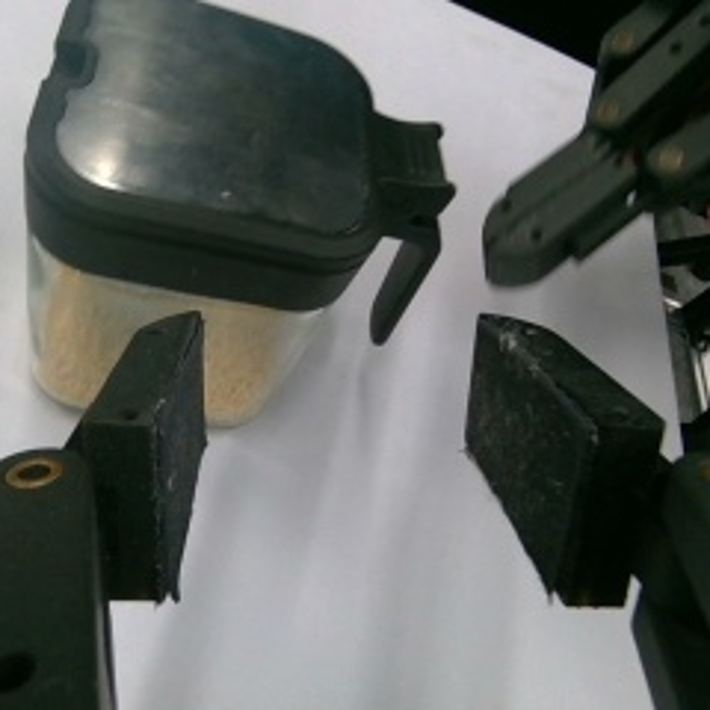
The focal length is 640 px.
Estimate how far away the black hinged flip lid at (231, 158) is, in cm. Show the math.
Actual size ~ 9.3 cm
Opposite edges: (33, 111), (442, 209)
Apparent size = sqrt((442 - 33)**2 + (209 - 111)**2) = 421 px
Depth = focal length * actual size / apparent size = 640 * 9.3 / 421 = 14.1 cm
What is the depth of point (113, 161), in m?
0.125
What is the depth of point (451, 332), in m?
0.245
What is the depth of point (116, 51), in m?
0.141
